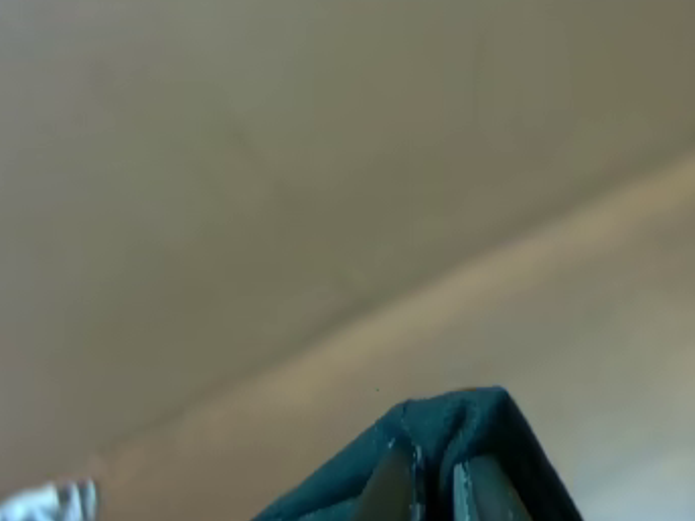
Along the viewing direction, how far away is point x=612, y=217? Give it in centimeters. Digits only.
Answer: 82.8
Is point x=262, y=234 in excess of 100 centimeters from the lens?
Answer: no
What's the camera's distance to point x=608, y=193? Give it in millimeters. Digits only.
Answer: 859
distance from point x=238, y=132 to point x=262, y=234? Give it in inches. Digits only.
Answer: 5.5
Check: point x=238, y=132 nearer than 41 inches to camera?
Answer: yes
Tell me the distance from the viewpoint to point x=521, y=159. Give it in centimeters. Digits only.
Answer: 83.1
